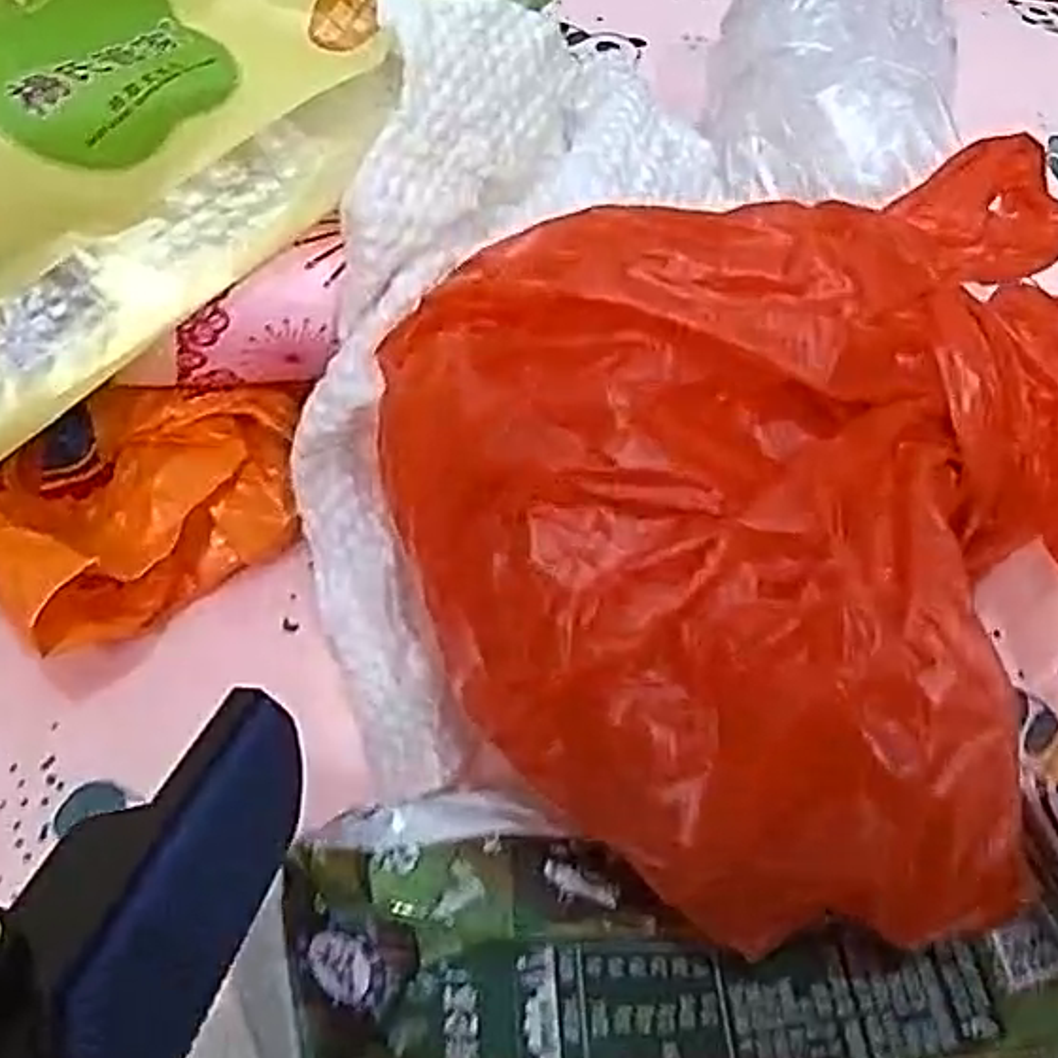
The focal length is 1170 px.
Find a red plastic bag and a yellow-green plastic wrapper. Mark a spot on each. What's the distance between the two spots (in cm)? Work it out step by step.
Red plastic bag: at (699, 471), depth ~ 13.6 cm
Yellow-green plastic wrapper: at (38, 53), depth ~ 15.1 cm
Difference across the image ~ 11.5 cm
Depth difference = 15.1 - 13.6 = 1.5 cm
Distance = sqrt(difference across the image**2 + depth difference**2) = sqrt(11.5**2 + 1.5**2) = 11.6 cm
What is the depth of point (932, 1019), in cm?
13.6
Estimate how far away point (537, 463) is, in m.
0.136
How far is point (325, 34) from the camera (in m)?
0.186
